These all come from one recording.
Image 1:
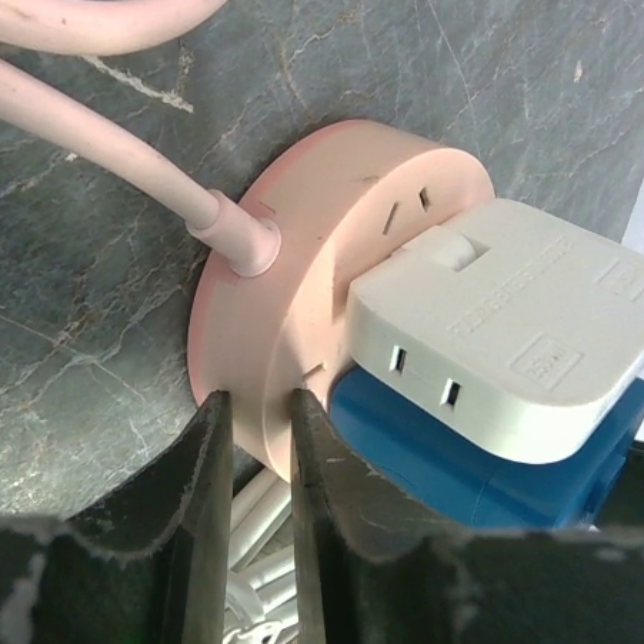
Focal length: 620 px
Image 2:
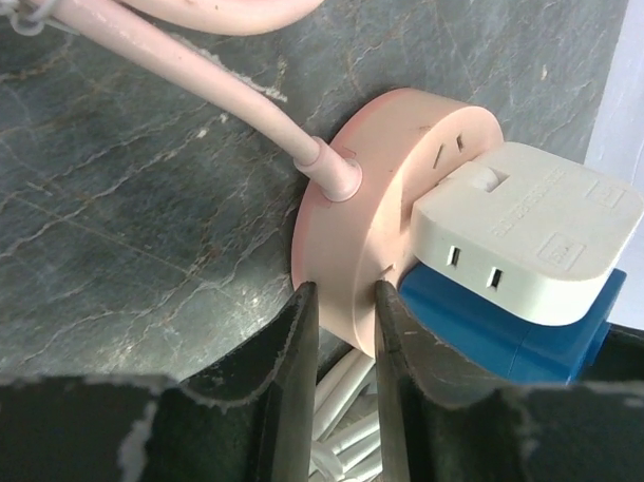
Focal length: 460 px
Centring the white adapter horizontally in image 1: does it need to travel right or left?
left
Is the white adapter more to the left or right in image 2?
right
